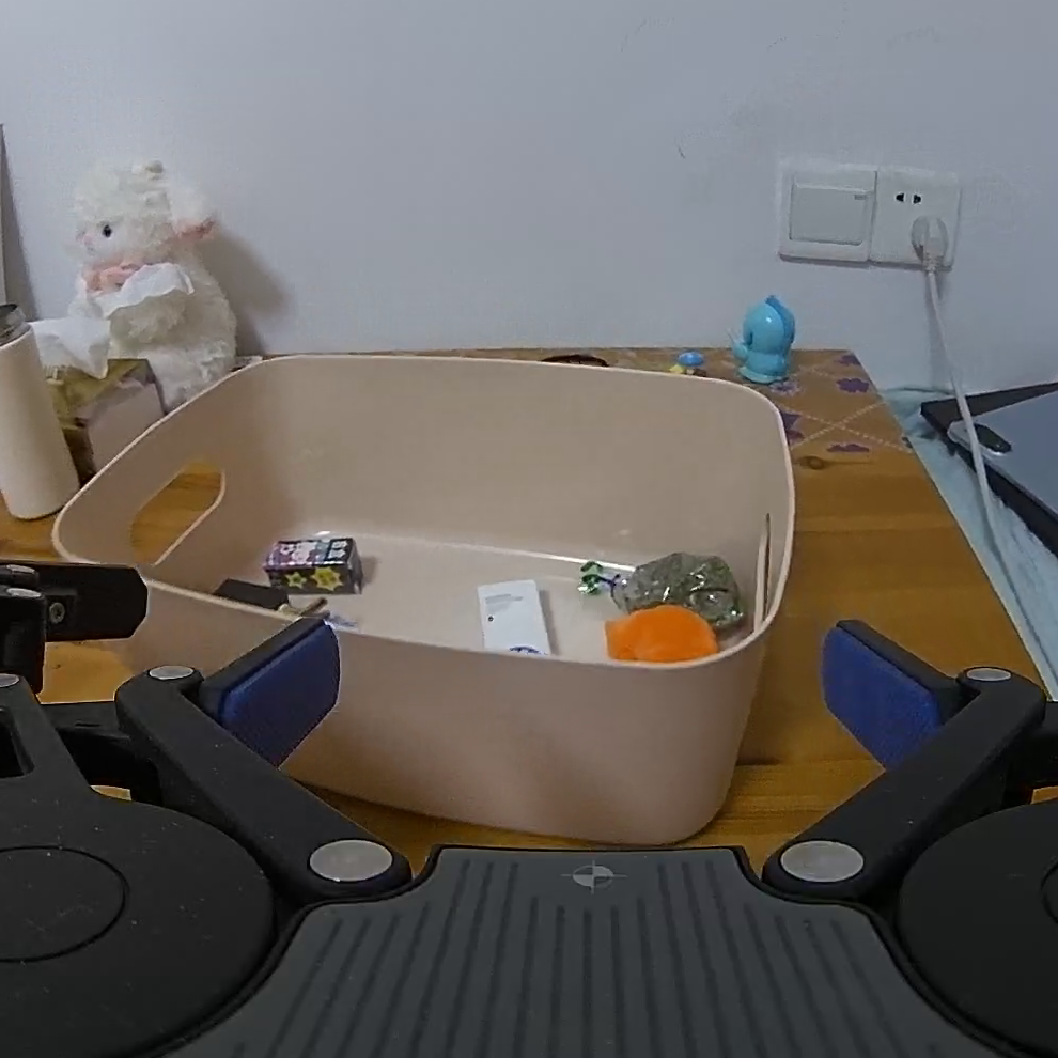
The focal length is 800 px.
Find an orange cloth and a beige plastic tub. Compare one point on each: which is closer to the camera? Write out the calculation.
Orange cloth: at (664, 631), depth ≈ 34.8 cm
Beige plastic tub: at (463, 471), depth ≈ 44.3 cm
Comparison: 34.8 < 44.3
Closer: orange cloth
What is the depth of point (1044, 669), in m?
0.465
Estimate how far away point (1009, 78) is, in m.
0.604
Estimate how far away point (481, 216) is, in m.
0.690
